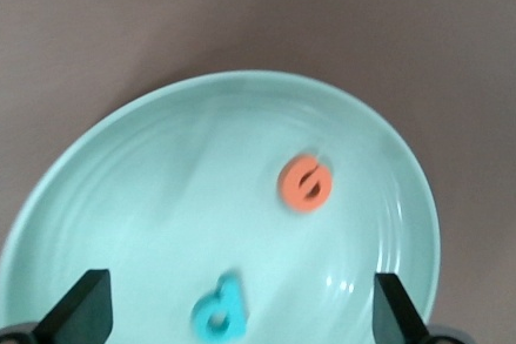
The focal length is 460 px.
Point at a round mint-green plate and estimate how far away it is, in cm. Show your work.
Location: (162, 199)
Opposite edges: (9, 234), (437, 234)
Apparent size = 437 - 9 = 428 px
Physical size ≈ 18.9 cm
Depth = focal length * physical size / apparent size = 460 * 18.9 / 428 = 20.3 cm
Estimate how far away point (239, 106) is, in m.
0.20
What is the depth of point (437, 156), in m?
0.25
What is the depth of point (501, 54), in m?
0.25
